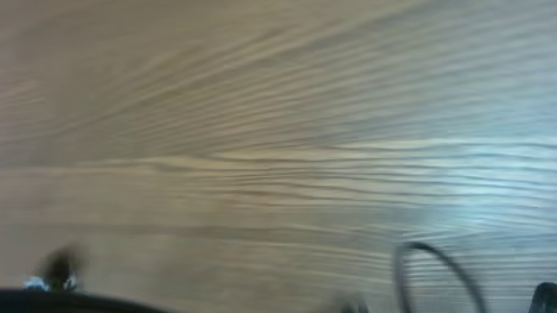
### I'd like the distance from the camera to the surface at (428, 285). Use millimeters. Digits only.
344

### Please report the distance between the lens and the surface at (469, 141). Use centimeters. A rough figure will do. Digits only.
34

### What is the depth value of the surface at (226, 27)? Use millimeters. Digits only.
477

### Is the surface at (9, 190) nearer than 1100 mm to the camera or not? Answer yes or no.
yes

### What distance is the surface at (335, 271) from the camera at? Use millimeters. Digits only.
384

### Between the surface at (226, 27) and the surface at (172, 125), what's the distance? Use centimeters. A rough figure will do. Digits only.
12

